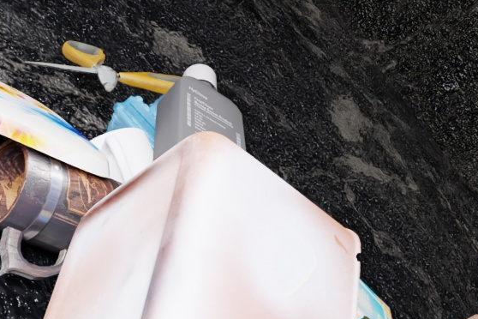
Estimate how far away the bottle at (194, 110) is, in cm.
77.8
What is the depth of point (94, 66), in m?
0.846
